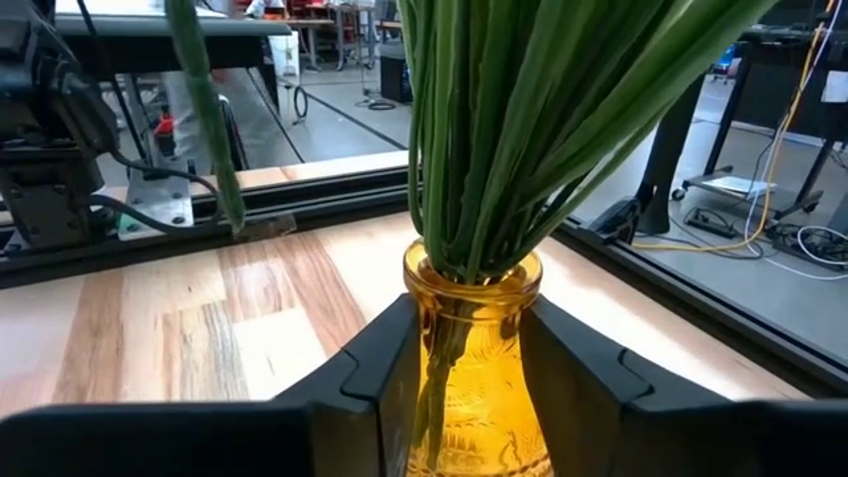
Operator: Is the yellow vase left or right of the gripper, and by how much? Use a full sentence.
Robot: Compared with the fingertips, the yellow vase sits off to the side by 0.4 centimetres right.
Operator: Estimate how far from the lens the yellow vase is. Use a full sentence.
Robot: In camera coordinates, the yellow vase has a depth of 10.4 centimetres.
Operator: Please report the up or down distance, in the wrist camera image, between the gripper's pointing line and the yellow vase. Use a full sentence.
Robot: From the hand camera's perspective, the yellow vase is offset from the gripper centerline by 2.8 centimetres down.
